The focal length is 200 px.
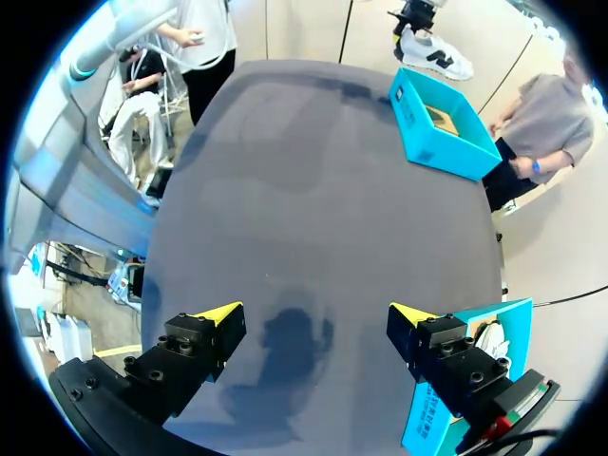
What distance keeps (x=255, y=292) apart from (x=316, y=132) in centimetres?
42.5

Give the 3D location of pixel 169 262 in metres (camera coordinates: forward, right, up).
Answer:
(0.353, -0.327, -0.064)

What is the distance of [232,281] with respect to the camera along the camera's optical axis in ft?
1.176

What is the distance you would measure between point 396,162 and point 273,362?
55.4cm

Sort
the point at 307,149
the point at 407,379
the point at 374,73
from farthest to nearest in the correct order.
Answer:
the point at 374,73
the point at 307,149
the point at 407,379

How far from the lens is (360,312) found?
1.191 feet

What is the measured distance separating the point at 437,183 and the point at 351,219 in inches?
11.65

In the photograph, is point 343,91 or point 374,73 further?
point 374,73

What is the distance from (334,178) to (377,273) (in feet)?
0.763

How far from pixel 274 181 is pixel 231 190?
0.101 metres

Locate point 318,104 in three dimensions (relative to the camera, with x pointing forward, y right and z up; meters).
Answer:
(0.537, 0.005, 0.405)

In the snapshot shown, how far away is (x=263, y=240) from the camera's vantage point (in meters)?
0.390

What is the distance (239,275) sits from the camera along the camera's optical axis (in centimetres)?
36.4

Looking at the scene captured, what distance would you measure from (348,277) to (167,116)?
7.008ft

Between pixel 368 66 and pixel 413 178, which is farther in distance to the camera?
pixel 368 66

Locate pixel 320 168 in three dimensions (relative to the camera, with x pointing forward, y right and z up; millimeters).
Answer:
(455, 8, 154)

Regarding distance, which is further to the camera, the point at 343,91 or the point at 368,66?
the point at 368,66

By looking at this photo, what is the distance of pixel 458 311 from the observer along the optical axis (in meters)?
0.376

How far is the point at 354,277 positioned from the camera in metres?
0.383

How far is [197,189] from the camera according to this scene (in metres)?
0.412

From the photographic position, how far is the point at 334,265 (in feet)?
1.272

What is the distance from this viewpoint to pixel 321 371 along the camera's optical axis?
12.57 inches

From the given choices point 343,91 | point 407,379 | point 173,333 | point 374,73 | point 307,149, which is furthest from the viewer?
point 374,73
